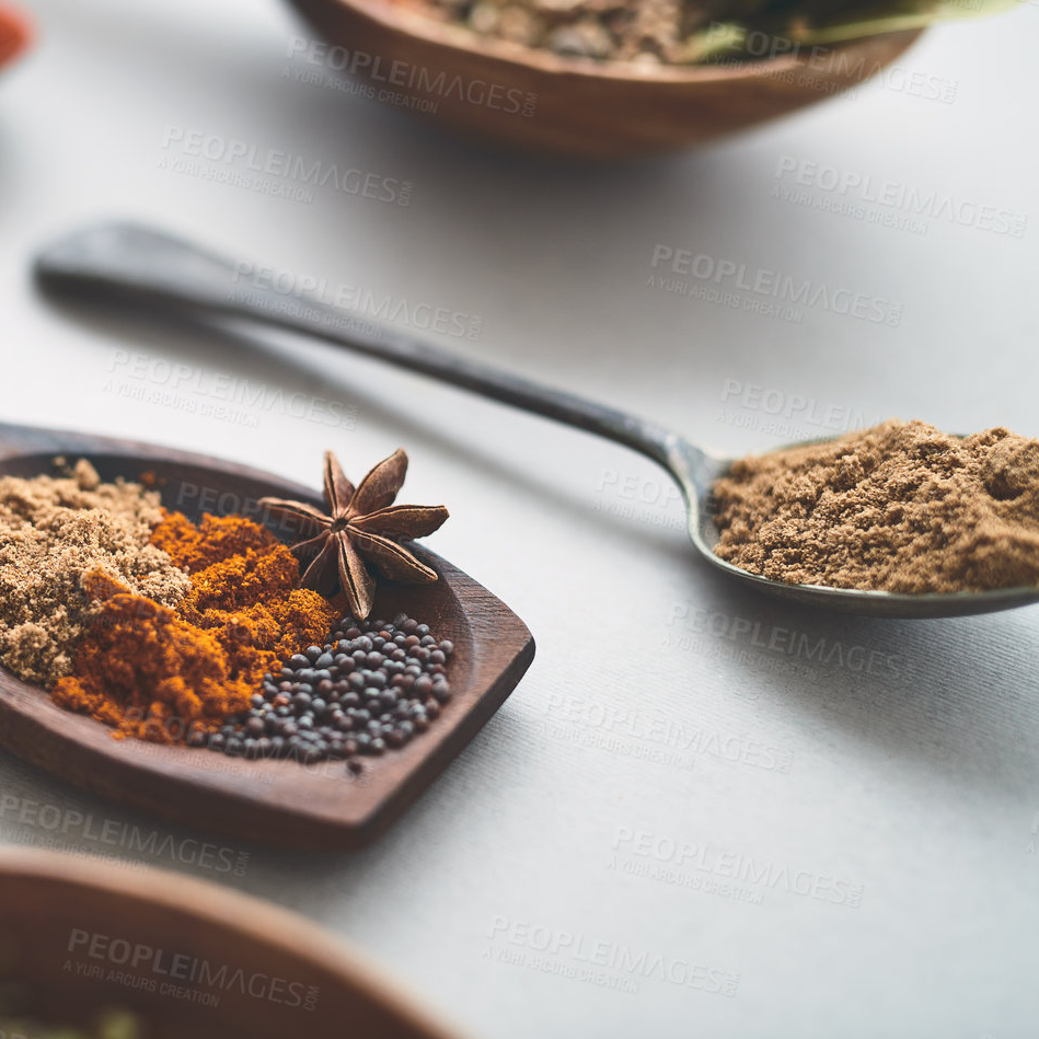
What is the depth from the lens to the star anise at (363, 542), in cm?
39.7
